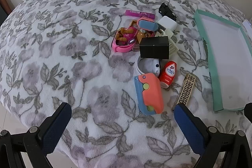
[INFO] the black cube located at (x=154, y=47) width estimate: 2 in
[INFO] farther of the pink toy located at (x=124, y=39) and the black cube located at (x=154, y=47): the pink toy
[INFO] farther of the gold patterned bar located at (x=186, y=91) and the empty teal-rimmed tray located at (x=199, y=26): the empty teal-rimmed tray
